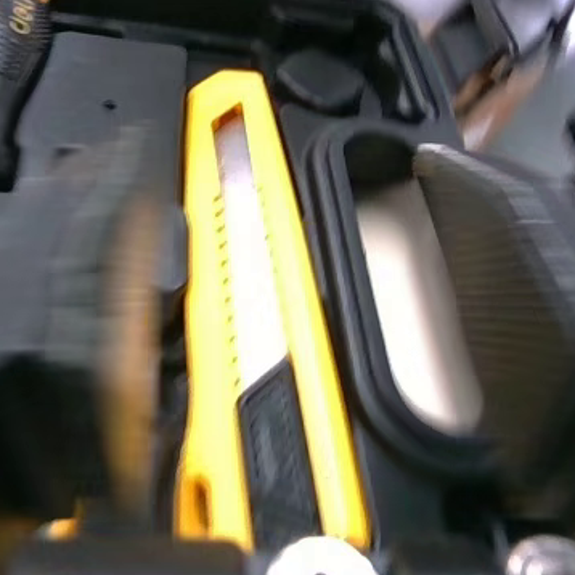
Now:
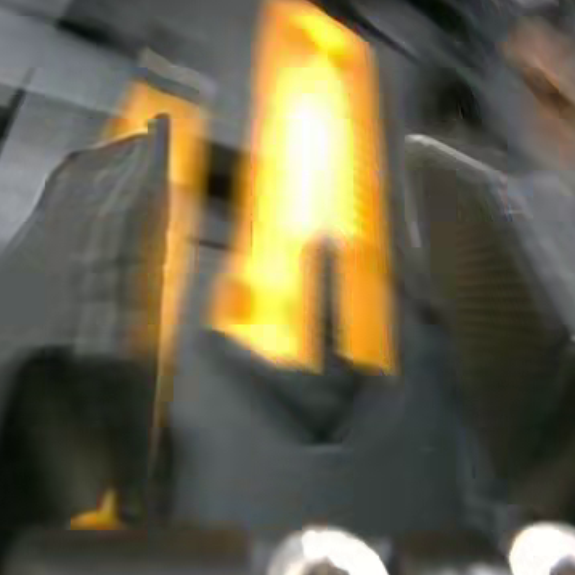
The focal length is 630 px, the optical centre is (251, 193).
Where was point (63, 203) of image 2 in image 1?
on the gripper
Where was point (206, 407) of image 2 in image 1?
out of view
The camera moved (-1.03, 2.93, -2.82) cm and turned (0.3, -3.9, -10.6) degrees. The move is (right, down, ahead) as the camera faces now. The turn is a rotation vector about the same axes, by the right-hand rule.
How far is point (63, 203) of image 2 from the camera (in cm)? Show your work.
Same point in image 1: it moves with the camera, so can't triangulate
Estimated depth ≈ 7.2 cm
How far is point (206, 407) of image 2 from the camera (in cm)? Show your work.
Same point in image 1: out of view, so can't triangulate
Estimated depth ≈ 12.9 cm
